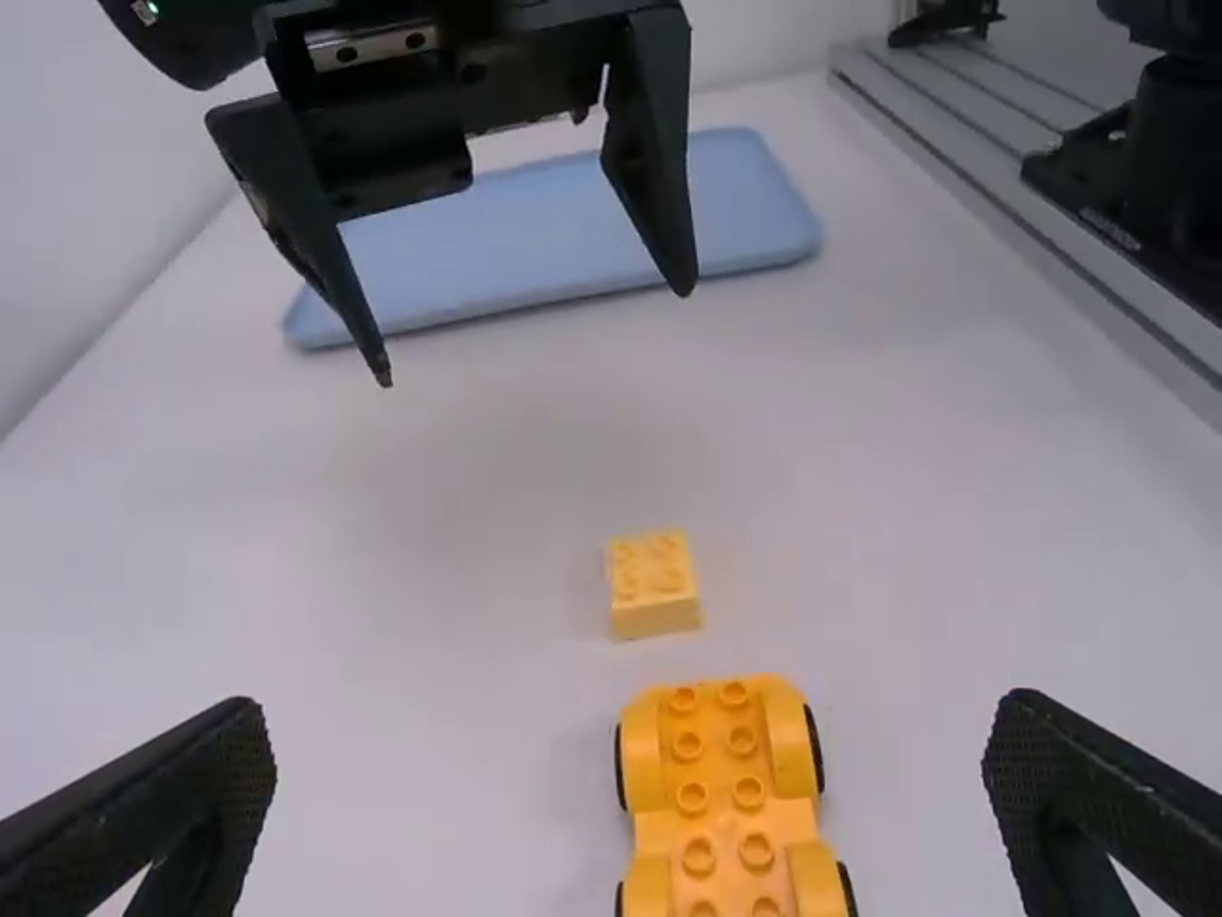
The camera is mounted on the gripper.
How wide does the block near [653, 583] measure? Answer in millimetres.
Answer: 34 mm
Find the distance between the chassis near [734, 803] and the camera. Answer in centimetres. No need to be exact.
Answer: 21 cm
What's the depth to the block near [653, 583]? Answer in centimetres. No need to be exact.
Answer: 28 cm
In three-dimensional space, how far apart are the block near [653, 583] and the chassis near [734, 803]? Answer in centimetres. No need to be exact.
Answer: 9 cm
